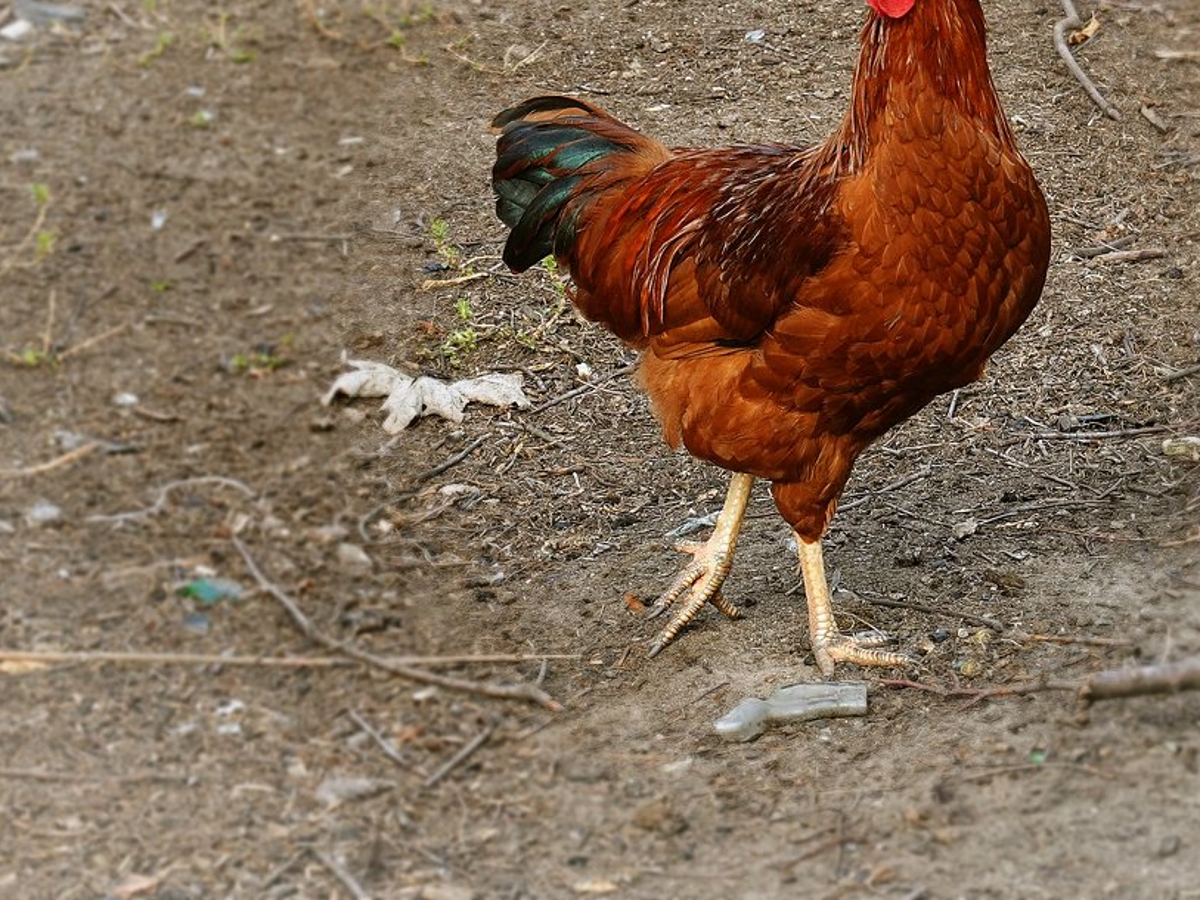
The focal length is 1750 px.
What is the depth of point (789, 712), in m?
3.855
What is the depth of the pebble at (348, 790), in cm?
361.3
